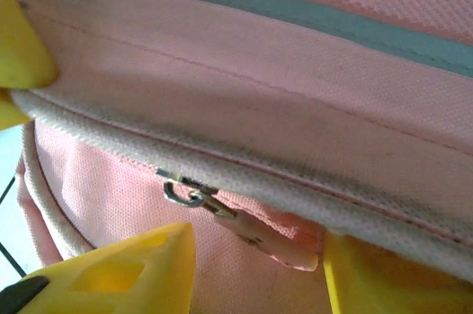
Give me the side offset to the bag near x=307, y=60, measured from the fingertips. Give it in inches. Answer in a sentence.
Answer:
Lining my fingers up with the bag takes a sideways move of 0.4 inches to the right.
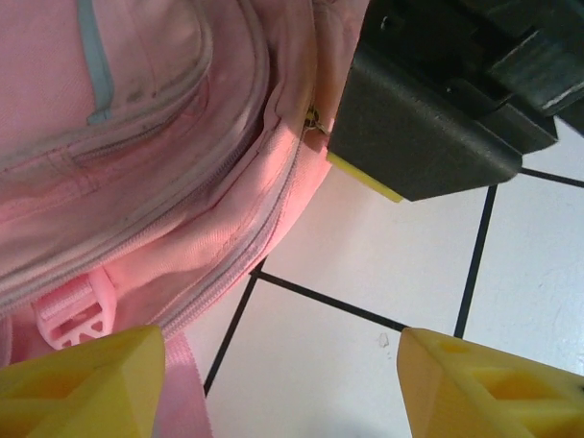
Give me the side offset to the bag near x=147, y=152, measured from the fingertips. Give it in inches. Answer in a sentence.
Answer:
Lining my fingers up with the bag takes a sideways move of 2.2 inches to the left.
